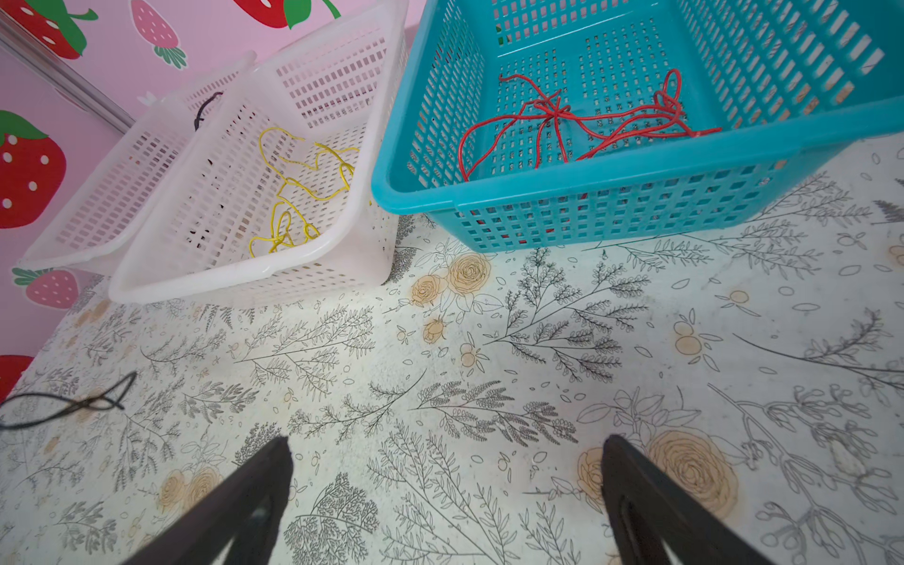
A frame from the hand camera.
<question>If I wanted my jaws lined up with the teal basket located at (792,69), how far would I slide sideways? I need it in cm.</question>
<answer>Right: 19.9 centimeters</answer>
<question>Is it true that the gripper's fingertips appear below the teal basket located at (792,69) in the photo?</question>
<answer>Yes</answer>
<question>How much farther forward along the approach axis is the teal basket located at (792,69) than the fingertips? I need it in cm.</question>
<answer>Approx. 14.6 centimeters</answer>
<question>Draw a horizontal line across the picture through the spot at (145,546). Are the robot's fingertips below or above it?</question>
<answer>Above</answer>
